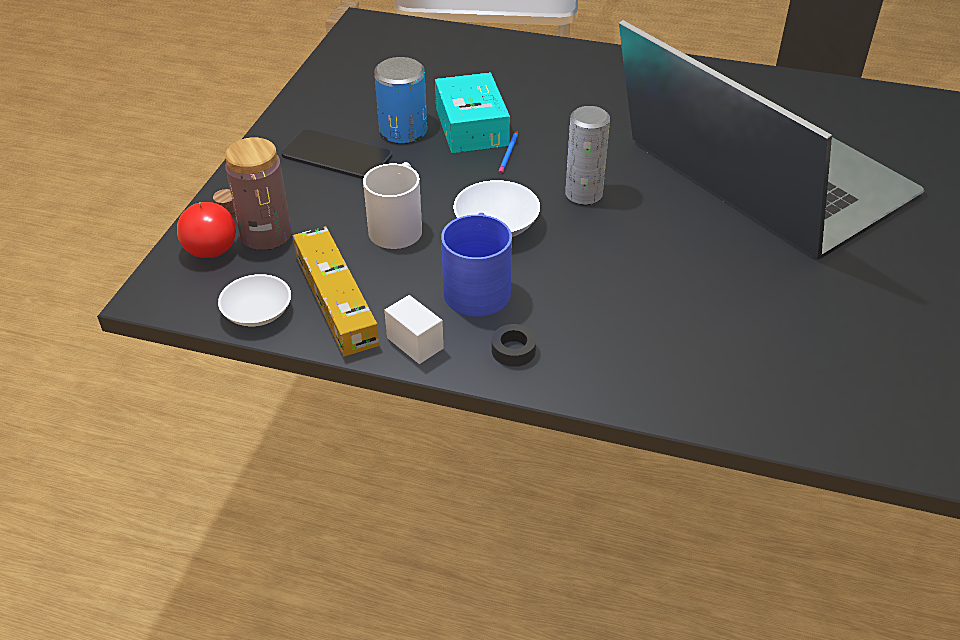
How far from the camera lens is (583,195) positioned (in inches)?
56.19

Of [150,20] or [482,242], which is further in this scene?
[150,20]

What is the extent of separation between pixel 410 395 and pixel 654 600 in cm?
81.4

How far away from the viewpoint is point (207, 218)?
4.329 feet

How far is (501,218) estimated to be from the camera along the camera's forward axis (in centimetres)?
141.7

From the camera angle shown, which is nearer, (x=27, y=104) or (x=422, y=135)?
(x=422, y=135)

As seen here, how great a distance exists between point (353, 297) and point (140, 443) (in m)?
1.012

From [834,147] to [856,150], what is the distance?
0.032 meters

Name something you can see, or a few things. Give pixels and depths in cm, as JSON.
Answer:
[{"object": "laptop", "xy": [754, 150], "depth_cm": 131.1}, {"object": "bowl", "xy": [500, 203], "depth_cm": 143.3}]

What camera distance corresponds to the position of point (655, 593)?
1.815 meters

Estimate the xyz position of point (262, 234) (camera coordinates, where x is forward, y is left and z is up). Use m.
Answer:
(1.350, 0.287, 0.113)

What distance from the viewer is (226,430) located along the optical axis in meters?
2.090

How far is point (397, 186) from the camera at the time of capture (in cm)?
139.2

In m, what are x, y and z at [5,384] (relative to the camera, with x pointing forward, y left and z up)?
(2.184, 1.012, -0.138)

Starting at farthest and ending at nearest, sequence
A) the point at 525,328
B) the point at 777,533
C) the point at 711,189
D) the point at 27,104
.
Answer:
1. the point at 27,104
2. the point at 777,533
3. the point at 711,189
4. the point at 525,328

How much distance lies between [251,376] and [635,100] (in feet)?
3.638

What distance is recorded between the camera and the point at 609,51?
5.757 ft

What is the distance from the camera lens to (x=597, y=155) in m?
1.383
